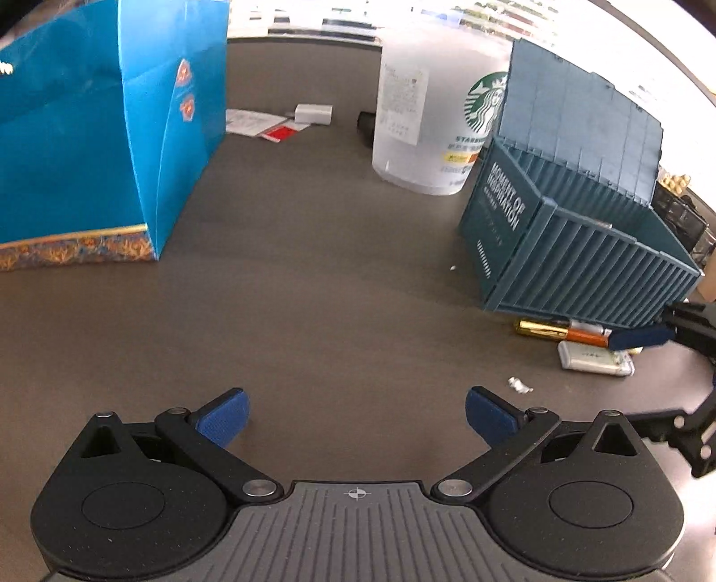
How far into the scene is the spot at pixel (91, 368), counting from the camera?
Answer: 0.152 meters
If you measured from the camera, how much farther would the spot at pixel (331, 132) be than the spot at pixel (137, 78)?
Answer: 0.293 meters
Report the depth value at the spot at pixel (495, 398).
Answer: 0.118 meters
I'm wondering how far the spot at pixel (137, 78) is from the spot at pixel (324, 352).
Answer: 0.205 meters
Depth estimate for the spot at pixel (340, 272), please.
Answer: 0.237 meters
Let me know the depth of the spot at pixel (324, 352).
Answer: 0.191 meters
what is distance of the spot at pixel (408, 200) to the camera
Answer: 0.322 meters
